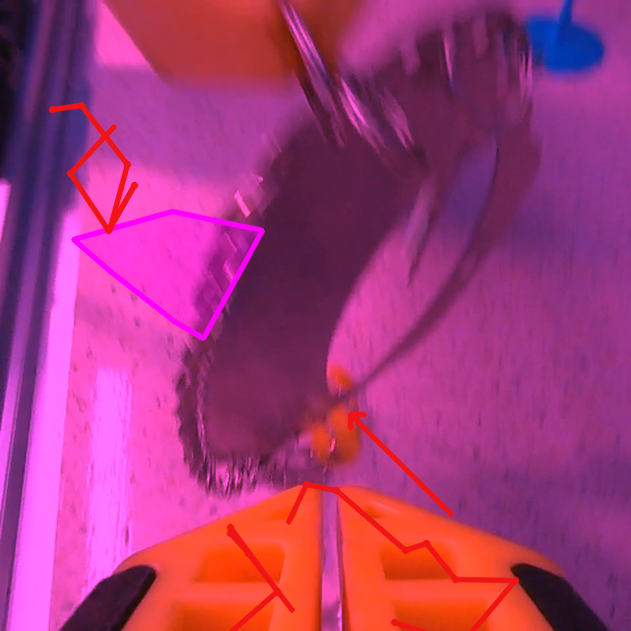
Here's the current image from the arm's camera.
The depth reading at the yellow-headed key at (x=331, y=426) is 9 inches.
